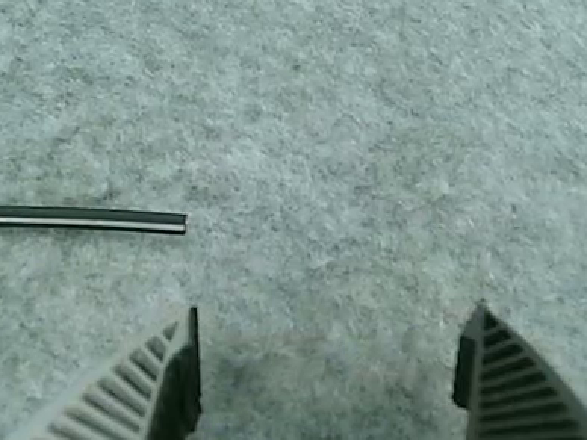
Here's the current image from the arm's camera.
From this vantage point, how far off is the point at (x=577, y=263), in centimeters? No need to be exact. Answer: Estimated at 25 centimeters.
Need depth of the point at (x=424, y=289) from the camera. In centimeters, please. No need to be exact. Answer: It's 22 centimeters away.
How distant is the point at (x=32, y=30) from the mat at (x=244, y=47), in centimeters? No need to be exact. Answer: It's about 7 centimeters.
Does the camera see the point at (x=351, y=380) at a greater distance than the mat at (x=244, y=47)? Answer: No.
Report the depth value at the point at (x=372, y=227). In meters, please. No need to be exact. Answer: Around 0.22 meters.
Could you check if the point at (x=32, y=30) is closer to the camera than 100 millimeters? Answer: No.
